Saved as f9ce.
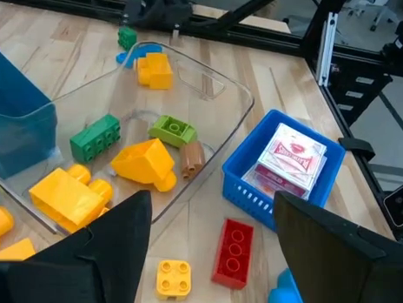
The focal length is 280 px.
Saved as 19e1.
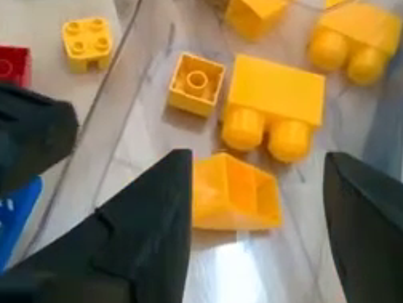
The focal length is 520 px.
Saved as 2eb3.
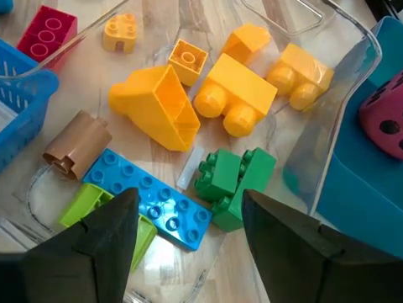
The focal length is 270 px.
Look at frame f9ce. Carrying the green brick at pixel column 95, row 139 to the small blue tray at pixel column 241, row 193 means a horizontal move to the right in the frame.
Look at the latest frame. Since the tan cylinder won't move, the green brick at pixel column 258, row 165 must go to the left in the image to meet it.
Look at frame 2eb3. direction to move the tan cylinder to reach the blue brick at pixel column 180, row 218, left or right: right
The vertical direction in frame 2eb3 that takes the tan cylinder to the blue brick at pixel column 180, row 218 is down.
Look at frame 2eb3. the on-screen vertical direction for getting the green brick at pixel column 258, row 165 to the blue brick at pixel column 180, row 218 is down
